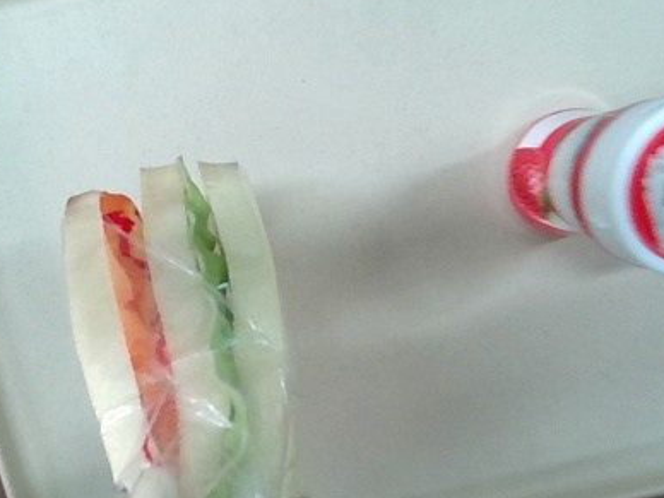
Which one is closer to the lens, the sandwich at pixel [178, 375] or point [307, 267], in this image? sandwich at pixel [178, 375]
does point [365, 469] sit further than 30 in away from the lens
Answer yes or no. no
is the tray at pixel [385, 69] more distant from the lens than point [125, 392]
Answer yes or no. yes
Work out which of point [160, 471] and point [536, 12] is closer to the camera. point [160, 471]
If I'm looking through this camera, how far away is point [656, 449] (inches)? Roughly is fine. 12
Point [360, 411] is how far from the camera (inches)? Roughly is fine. 11
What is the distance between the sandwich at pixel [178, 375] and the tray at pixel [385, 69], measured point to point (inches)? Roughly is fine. 7
